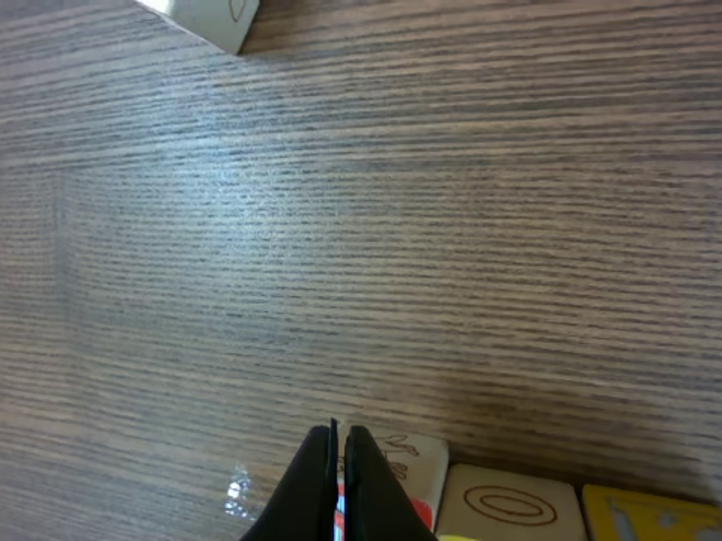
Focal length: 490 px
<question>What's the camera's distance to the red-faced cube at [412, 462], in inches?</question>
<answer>4.6 in.</answer>
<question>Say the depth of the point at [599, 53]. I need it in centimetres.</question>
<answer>10.8 cm.</answer>
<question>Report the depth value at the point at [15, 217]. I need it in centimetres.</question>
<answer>16.1 cm.</answer>
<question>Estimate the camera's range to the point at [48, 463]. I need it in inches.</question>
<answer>6.7 in.</answer>
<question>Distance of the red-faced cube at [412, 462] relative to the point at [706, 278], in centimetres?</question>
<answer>7.6 cm.</answer>
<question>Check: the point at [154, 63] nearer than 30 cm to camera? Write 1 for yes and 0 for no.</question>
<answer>1</answer>
